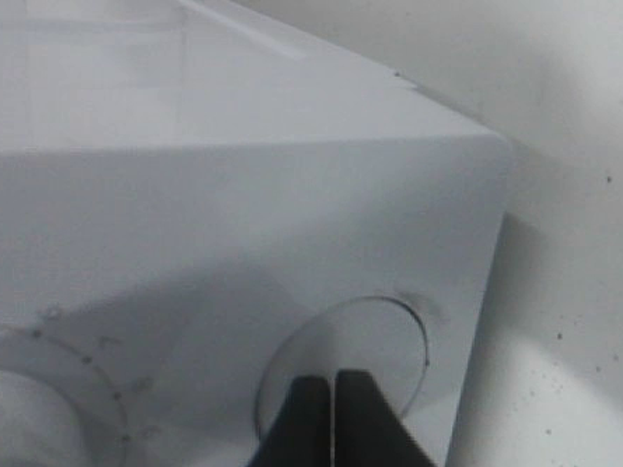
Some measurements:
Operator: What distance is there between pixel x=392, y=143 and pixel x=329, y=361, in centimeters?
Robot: 3.9 cm
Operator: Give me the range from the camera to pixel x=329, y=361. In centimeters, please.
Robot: 12.0 cm
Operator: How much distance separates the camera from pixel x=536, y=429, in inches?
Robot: 5.8 in
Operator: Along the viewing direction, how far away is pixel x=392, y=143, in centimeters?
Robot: 11.0 cm
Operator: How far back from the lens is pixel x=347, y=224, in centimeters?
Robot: 11.1 cm
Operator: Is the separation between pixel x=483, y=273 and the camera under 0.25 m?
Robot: yes
